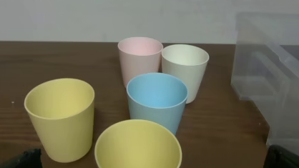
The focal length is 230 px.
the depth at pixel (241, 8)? Close to 561 mm.
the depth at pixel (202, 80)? Close to 467 mm.
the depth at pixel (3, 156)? Close to 295 mm.
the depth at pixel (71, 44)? Close to 582 mm.
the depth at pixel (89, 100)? Close to 278 mm.
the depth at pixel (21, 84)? Close to 430 mm.
